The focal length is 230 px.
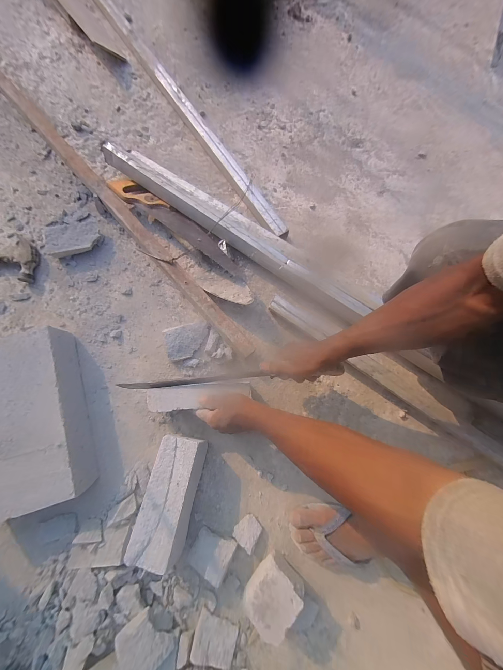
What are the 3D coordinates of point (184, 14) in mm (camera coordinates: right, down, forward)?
(-238, -1132, 811)

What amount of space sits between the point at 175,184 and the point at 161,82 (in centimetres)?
39.4

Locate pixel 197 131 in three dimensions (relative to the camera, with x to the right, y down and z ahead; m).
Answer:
(-0.154, -0.578, 0.652)

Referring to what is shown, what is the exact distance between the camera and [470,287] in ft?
0.874

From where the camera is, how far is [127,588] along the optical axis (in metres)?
0.413

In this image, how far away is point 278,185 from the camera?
0.645 metres

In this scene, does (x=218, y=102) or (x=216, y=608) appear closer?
(x=216, y=608)

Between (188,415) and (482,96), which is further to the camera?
(482,96)

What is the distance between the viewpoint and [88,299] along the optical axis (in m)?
0.559

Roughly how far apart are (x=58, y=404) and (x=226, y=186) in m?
0.656

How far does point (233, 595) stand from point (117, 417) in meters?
0.414

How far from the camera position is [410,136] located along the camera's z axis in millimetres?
685

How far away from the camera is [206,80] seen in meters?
0.730

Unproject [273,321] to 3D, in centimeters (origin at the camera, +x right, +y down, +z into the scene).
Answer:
(5.2, -3.2, 55.9)

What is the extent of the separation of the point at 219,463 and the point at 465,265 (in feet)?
1.716

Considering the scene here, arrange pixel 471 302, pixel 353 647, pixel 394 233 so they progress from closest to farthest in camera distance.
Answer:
1. pixel 471 302
2. pixel 353 647
3. pixel 394 233

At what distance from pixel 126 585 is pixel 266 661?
288 millimetres

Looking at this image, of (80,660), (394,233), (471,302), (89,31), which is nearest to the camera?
(471,302)

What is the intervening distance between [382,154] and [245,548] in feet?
3.406

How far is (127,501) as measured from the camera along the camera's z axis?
0.453m

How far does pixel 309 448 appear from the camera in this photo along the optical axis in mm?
289

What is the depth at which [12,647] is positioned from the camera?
1.303 feet

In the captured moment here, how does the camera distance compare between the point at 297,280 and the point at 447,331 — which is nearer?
the point at 447,331
